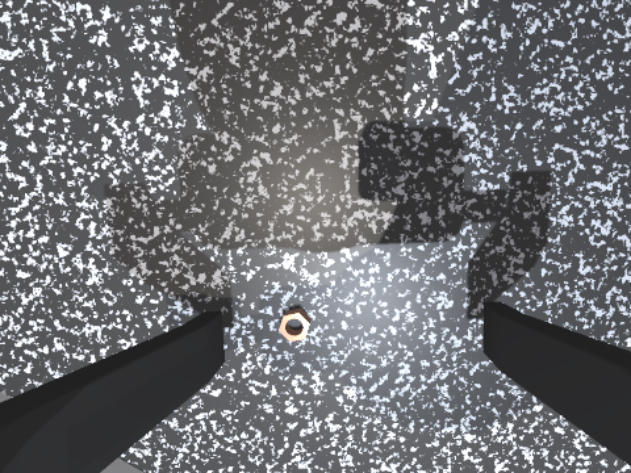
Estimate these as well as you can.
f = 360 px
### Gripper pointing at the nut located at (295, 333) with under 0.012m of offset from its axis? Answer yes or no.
no

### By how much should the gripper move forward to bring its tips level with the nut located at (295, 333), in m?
0.019

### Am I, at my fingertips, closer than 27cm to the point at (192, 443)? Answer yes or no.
yes

